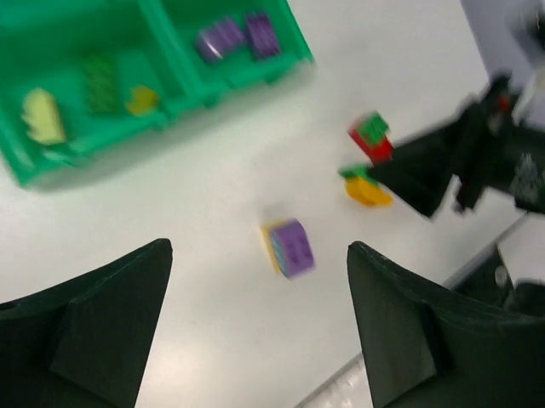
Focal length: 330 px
What length does the purple brick at pixel 290,235 have (metres)? -> 0.056
What's the overall length of the purple lego at pixel 220,38 (metres)? -> 0.057
How wide is the purple brick at pixel 290,235 from the gripper's point of view (metres)? -> 0.033
How far back from the lens is the purple brick at pixel 290,235 (metres)? -> 0.370
Could you estimate how far the purple lego at pixel 220,38 is from the camera (metres)? -> 0.379
